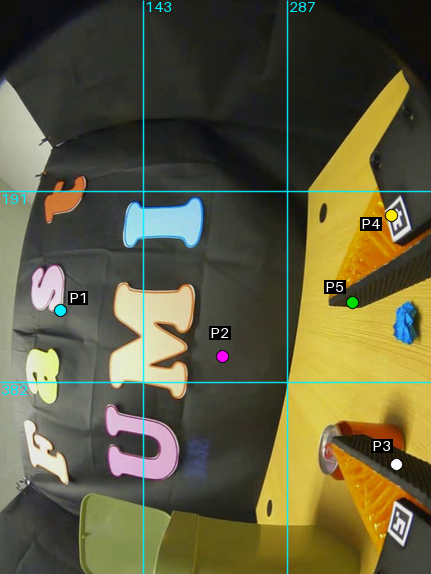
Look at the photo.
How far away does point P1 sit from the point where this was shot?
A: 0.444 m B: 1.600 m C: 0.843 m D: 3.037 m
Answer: C
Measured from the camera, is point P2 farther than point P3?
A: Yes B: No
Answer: A
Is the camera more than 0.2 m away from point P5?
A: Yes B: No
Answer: B
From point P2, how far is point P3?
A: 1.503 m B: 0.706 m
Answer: B
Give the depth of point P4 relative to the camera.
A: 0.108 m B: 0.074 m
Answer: B
